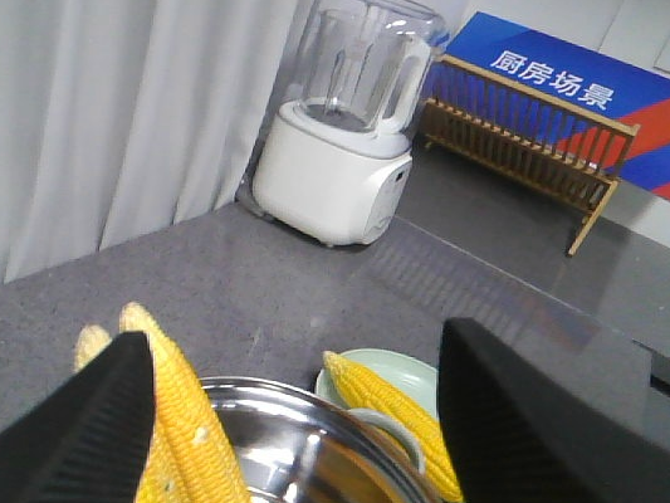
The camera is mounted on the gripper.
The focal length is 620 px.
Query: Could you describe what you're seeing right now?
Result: A dark grey tabletop holds a shiny metal bowl or pot with yellow corn cobs, a pale green plate with more corn, a white blender and a wooden rack, with dark gripper fingers in the foreground.
Query: what is distance of the spot at pixel x=640, y=166 to the camera
Result: around 50.3 in
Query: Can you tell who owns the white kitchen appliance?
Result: No, the photo can't show that.
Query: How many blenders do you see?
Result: Just one.
Query: Camera distance of the wooden dish rack @ x=524, y=149?
Result: around 52.5 in
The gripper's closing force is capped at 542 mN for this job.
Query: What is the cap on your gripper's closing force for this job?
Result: My closing force is capped at 542 mN.
Query: depth from camera for the spot at pixel x=392, y=232
Result: around 42.1 in
